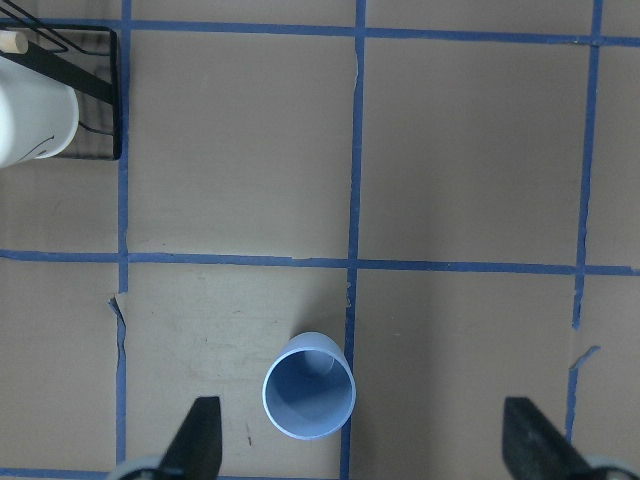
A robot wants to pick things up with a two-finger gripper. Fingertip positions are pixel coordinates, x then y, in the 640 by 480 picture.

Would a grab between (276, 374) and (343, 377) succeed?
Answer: No

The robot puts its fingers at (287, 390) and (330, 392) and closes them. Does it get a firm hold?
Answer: No

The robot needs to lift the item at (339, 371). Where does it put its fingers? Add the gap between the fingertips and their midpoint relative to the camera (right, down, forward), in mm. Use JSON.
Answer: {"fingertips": [[260, 379], [359, 385]], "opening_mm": 90, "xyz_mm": [-11, 127, 419]}

